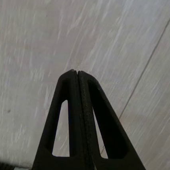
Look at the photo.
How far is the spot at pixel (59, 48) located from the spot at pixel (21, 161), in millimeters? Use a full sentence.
The spot at pixel (59, 48) and the spot at pixel (21, 161) sit about 151 mm from each other.
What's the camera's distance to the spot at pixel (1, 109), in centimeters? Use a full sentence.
The spot at pixel (1, 109) sits 27.0 cm from the camera.
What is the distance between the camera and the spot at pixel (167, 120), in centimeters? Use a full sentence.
Looking through the camera, the spot at pixel (167, 120) is about 27.9 cm away.
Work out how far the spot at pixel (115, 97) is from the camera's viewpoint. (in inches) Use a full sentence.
From where the picture was taken, the spot at pixel (115, 97) is about 10.5 in away.
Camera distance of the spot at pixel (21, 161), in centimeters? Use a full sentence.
The camera is separated from the spot at pixel (21, 161) by 30.3 cm.
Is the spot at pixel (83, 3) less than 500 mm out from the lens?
yes
